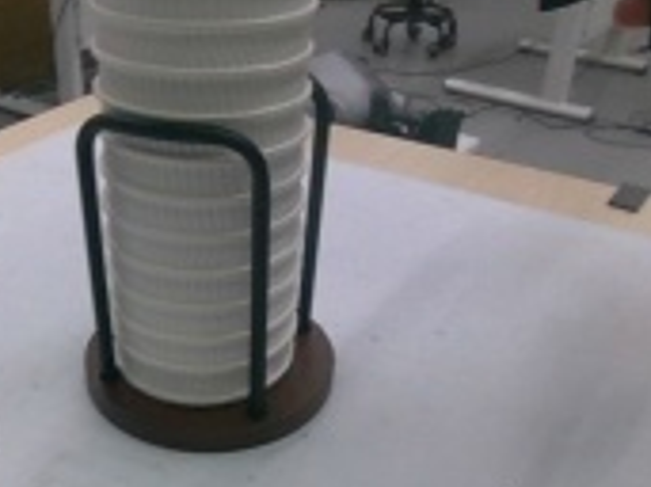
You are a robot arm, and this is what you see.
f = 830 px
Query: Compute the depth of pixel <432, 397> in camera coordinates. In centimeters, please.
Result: About 35.9 centimeters.
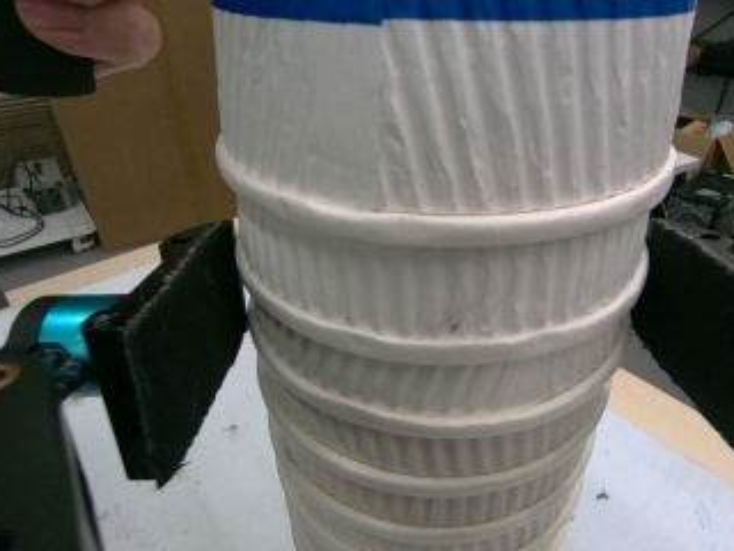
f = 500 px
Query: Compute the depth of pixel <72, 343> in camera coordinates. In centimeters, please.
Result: About 8.5 centimeters.
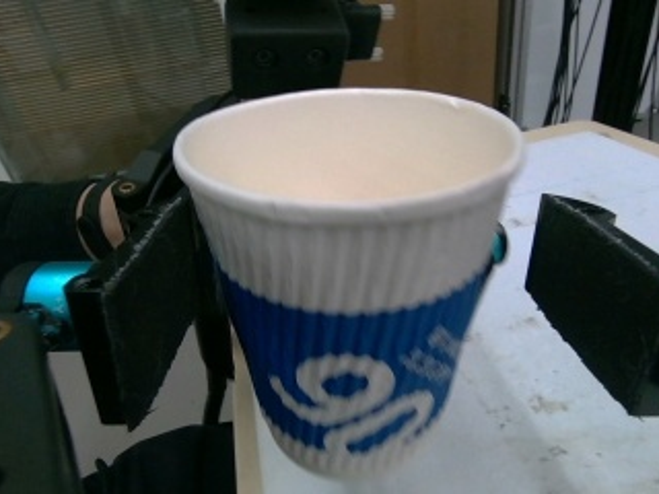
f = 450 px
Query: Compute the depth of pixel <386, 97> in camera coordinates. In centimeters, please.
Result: About 13.0 centimeters.
